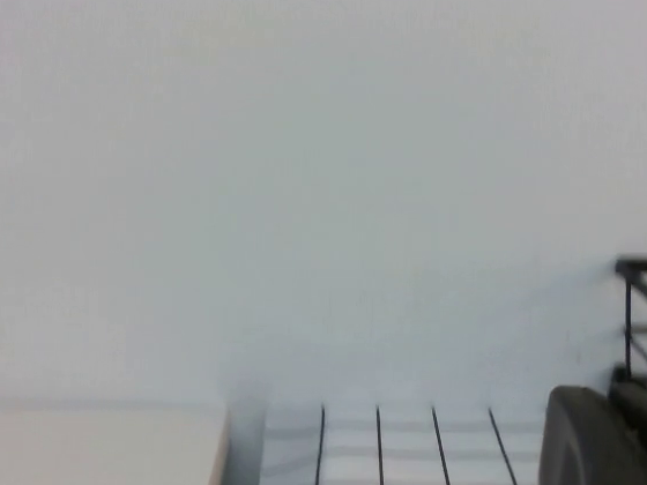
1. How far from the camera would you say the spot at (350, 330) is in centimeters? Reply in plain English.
56.6 cm from the camera.
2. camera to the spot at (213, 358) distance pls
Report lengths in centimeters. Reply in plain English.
Depth: 57.6 cm.
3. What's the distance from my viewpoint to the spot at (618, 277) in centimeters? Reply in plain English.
54.9 cm.
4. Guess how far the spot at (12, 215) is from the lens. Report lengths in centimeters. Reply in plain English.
54.5 cm from the camera.
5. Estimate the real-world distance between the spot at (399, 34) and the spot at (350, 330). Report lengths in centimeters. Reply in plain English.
23.1 cm
